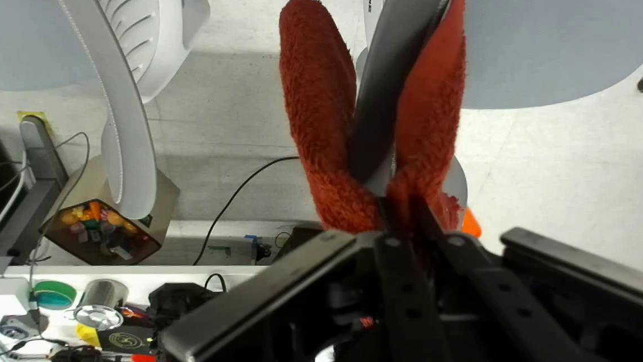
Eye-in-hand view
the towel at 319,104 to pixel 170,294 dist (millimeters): 811
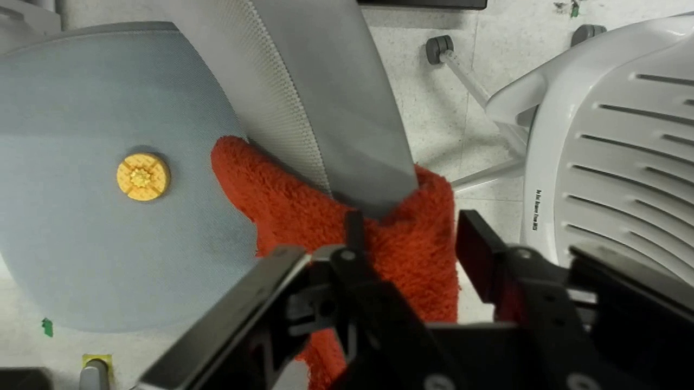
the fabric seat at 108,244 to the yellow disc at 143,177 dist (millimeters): 131
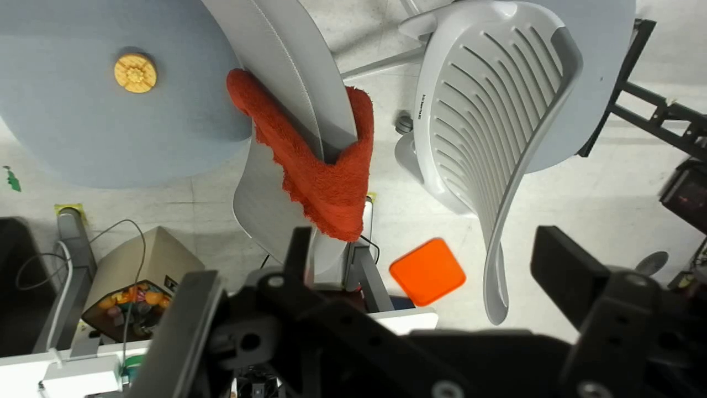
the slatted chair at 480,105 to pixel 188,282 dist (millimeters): 677
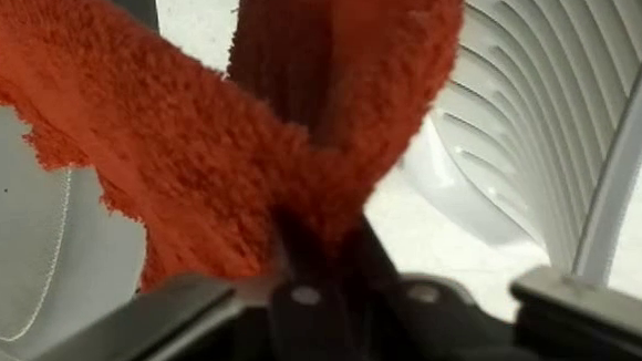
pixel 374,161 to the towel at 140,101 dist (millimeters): 52
